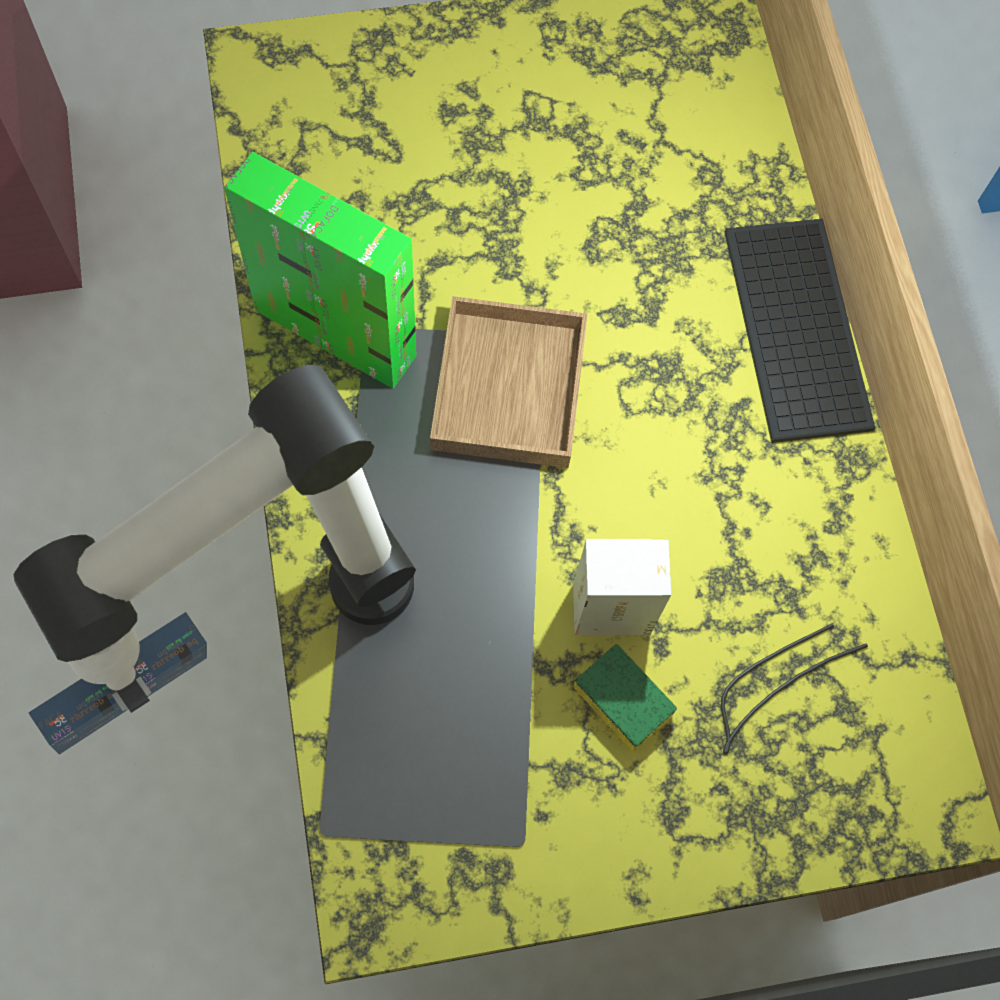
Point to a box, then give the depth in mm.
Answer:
(325, 269), 1562 mm

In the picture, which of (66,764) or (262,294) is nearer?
(262,294)

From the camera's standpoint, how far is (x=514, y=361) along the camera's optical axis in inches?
69.75

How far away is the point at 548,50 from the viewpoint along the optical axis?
6.388ft

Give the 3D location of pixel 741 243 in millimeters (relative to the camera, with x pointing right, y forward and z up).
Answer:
(312, 1835, 332)

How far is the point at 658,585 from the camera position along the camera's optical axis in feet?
4.961

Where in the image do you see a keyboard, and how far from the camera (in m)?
(798, 331), 1.793 m

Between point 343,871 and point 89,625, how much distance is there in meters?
0.512

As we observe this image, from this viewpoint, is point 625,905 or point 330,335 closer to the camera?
point 625,905

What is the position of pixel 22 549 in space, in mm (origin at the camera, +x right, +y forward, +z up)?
(-852, 2530, -88)

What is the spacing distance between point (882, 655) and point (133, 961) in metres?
1.341

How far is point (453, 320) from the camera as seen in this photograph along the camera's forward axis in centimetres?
175.7

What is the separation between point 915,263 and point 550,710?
1.577 m

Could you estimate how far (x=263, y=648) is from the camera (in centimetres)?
248.3

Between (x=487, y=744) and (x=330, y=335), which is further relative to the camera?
(x=330, y=335)

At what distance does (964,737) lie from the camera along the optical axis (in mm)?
1631

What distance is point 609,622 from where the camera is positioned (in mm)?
1607

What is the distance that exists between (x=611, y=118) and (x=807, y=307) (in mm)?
378

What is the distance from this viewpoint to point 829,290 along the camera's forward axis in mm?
1812
